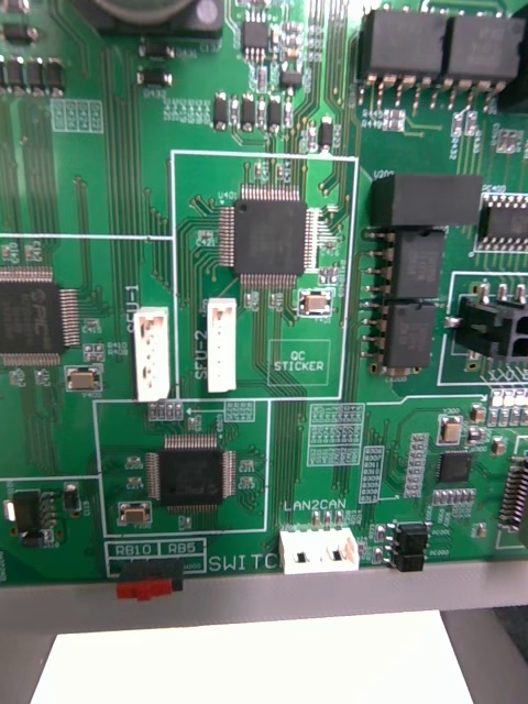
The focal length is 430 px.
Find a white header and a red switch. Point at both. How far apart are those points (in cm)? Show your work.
White header: at (318, 550), depth ~ 7.1 cm
Red switch: at (147, 587), depth ~ 6.6 cm
Gap in the image plane ~ 2.7 cm
Depth gap = 7.1 - 6.6 = 0.5 cm
Distance = sqrt(gap in the image plane**2 + depth gap**2) = sqrt(2.7**2 + 0.5**2) = 2.7 cm
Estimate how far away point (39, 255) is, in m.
0.058
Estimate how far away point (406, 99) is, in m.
0.057
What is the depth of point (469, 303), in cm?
6.4
